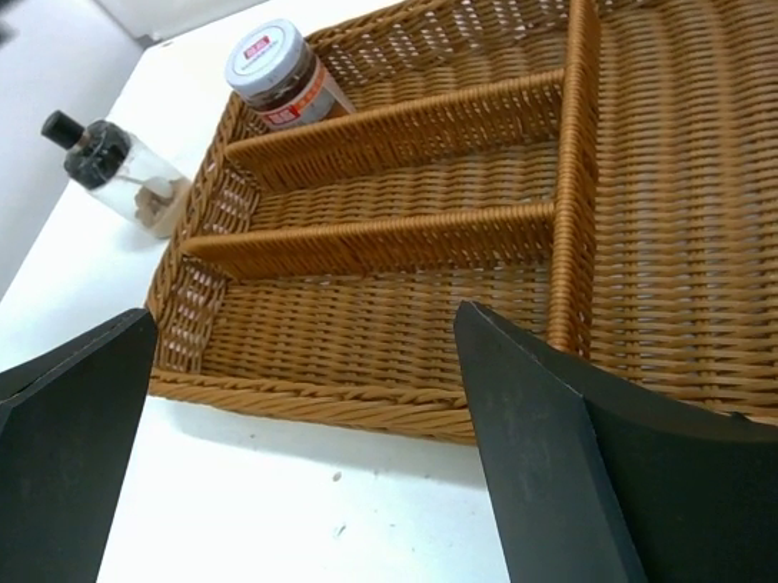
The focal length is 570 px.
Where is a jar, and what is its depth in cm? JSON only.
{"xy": [273, 69], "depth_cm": 37.1}
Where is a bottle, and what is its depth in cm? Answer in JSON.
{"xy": [109, 160], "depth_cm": 46.0}
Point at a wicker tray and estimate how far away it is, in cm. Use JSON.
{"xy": [328, 250], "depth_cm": 34.3}
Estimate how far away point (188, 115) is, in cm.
64.0
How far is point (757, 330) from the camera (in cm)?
22.9
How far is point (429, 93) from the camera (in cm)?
41.3
